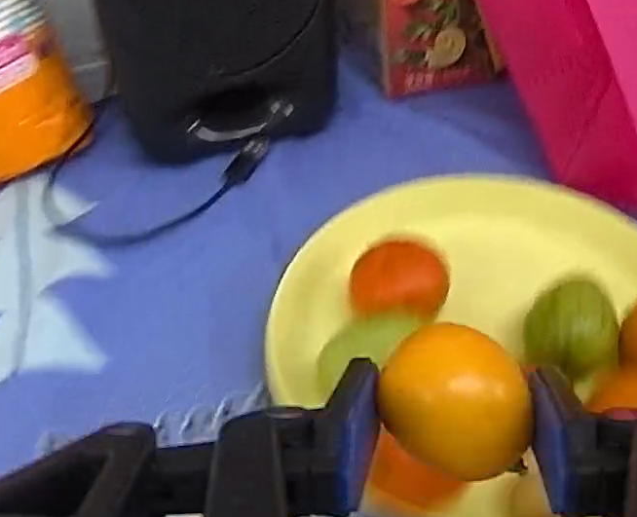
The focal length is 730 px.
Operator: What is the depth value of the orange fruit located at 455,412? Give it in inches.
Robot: Its depth is about 5.3 in.
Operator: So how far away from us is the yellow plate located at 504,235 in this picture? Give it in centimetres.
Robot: Looks like 33.9 cm.
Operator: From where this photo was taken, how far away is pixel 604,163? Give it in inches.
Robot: 12.8 in.
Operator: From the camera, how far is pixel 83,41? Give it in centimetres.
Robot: Close to 45.6 cm.
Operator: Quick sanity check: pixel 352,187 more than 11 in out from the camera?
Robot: yes
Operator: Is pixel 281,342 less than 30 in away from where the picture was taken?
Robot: yes
